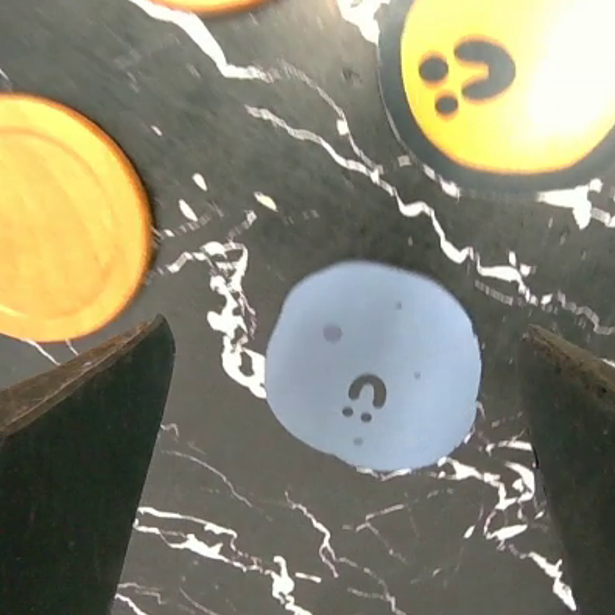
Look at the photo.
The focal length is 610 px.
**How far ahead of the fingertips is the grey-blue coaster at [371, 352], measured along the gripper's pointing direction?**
approximately 1.6in

